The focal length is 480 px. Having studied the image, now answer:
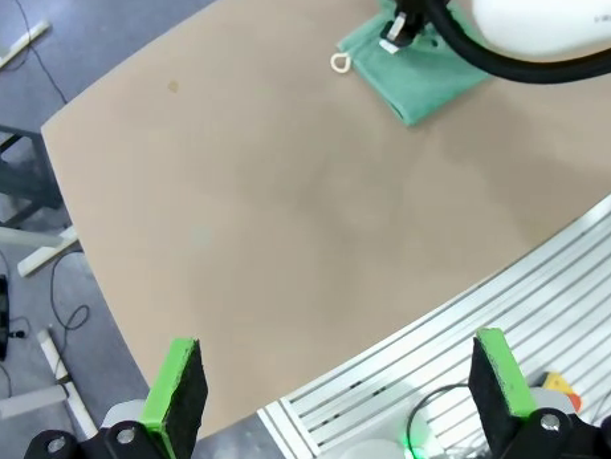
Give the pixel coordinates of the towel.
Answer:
(426, 92)

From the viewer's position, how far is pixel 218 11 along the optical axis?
2.425 feet

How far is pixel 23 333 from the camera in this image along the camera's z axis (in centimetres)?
172.1

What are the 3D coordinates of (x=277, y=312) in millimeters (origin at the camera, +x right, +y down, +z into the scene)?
(-40, 116, 667)

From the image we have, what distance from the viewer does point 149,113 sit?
2.415 feet

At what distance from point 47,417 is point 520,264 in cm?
183.2

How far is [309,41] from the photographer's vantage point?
0.706m

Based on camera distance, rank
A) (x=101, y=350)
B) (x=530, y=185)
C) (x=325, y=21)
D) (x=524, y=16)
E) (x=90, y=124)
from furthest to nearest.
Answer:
(x=101, y=350) > (x=90, y=124) > (x=325, y=21) > (x=530, y=185) > (x=524, y=16)

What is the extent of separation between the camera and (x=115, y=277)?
71.3 centimetres

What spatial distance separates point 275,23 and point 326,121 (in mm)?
192

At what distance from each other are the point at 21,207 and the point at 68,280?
395 millimetres

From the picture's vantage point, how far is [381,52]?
68.3 centimetres

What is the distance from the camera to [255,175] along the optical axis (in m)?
0.695

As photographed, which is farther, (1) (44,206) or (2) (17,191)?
(1) (44,206)

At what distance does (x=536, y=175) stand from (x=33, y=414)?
6.537 feet

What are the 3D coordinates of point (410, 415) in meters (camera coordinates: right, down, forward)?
(0.168, 0.308, 0.740)

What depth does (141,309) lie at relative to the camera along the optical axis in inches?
27.55

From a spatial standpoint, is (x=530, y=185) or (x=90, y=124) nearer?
(x=530, y=185)
